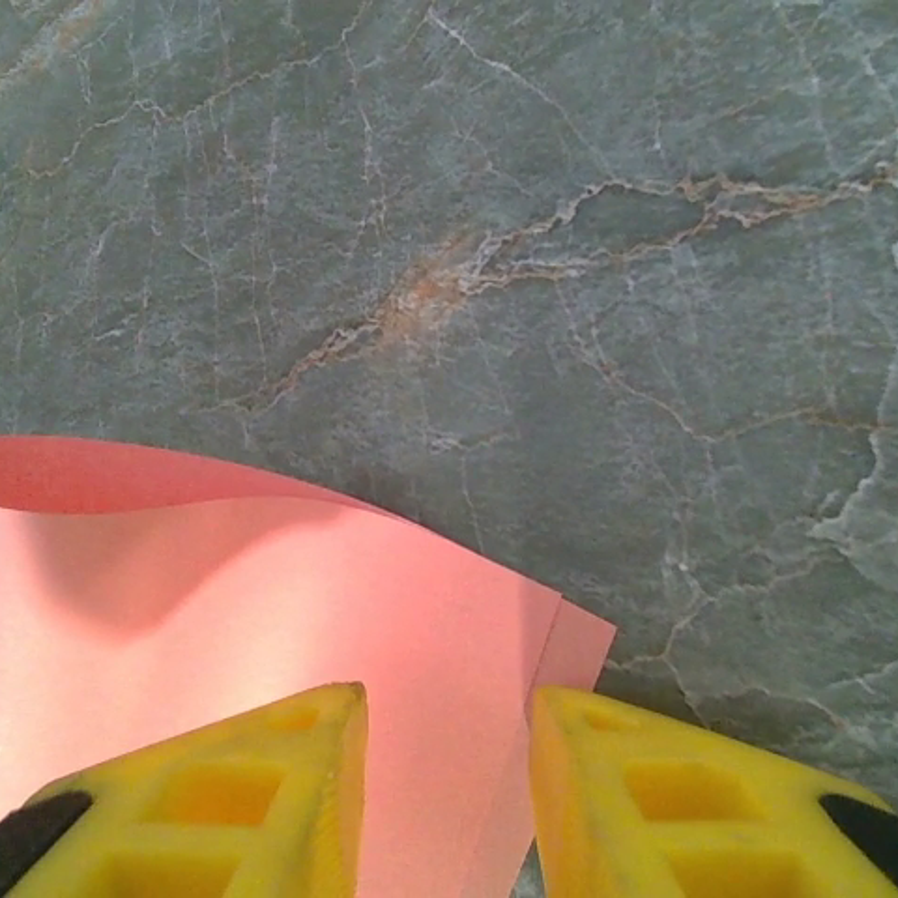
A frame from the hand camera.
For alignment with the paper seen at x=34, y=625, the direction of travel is left.
